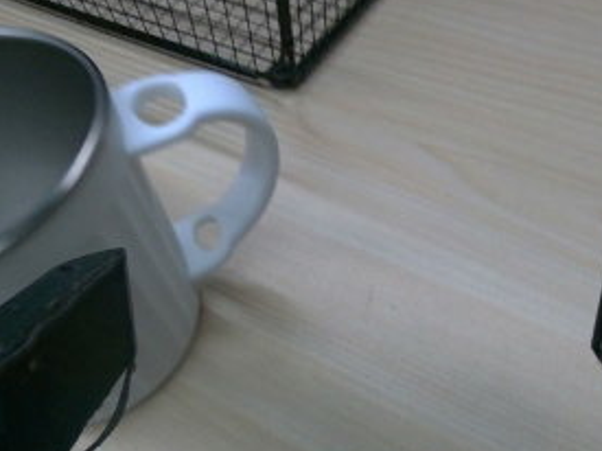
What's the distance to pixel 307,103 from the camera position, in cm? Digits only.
25.7
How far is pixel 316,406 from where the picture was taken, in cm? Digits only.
16.7
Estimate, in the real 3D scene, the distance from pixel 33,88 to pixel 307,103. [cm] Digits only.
14.5
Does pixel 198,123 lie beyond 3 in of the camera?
yes
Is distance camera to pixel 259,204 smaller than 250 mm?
yes
